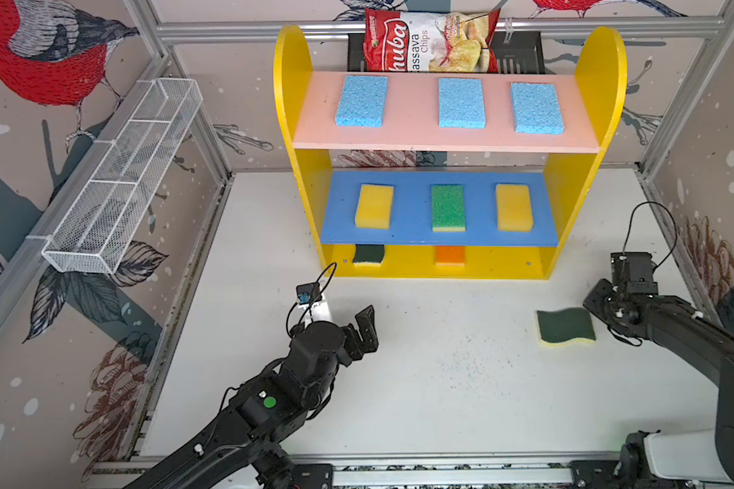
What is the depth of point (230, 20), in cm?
94.0
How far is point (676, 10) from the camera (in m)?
0.938
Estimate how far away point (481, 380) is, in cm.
86.5
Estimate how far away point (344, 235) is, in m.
0.913
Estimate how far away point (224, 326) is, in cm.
96.3
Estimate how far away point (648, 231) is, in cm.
110.7
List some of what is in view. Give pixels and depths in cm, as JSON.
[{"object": "orange sponge", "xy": [446, 255], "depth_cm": 102.5}, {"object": "dark green wavy sponge", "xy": [364, 252], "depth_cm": 102.7}, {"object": "yellow shelf unit", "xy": [436, 181], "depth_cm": 99.9}, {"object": "pink upper shelf board", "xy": [411, 122], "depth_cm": 74.0}, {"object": "red cassava chips bag", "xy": [394, 41], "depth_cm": 88.1}]
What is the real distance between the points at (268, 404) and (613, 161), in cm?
110.4
